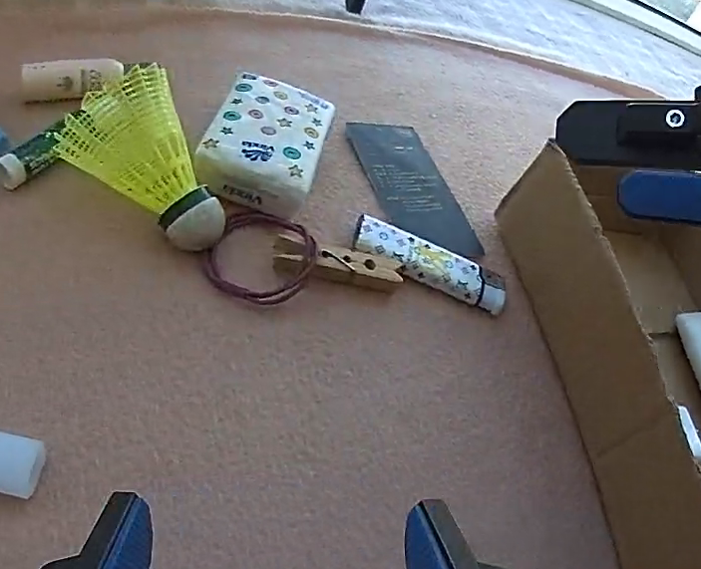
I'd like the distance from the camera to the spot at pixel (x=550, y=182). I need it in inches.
11.9 in

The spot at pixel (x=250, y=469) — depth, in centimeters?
21.8 cm

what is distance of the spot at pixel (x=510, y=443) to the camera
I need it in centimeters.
26.7 cm

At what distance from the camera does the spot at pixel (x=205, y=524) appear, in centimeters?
19.9 cm

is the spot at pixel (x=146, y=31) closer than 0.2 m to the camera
nope

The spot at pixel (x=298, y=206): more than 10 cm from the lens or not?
yep

